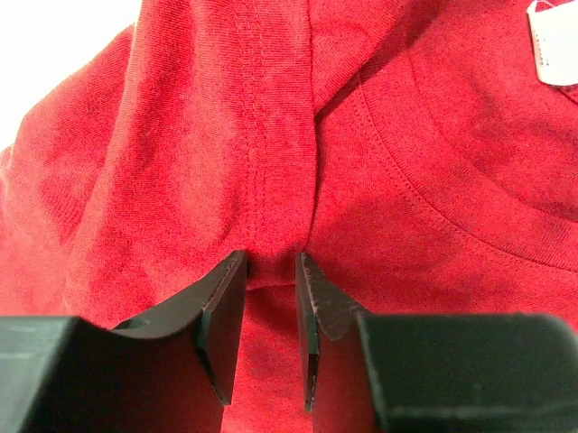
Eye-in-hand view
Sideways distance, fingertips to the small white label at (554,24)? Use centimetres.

Just about 8.8 cm right.

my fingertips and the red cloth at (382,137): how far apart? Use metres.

Something like 0.066 m.

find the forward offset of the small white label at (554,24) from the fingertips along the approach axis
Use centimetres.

Approximately 3.3 cm.

